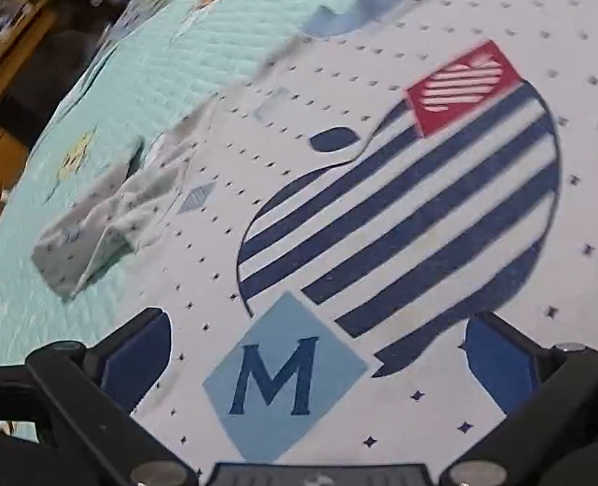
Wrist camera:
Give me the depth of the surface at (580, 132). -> It's roughly 18.8 cm from the lens.
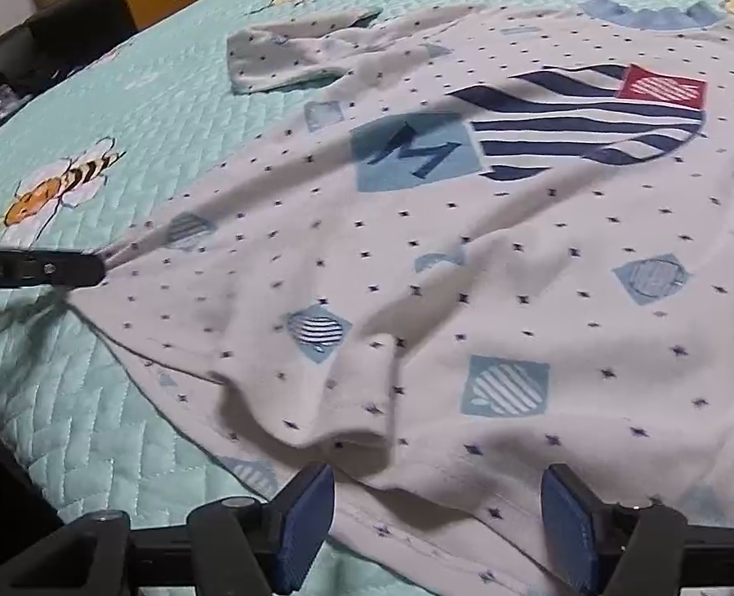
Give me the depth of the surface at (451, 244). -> It's roughly 26.2 cm from the lens.
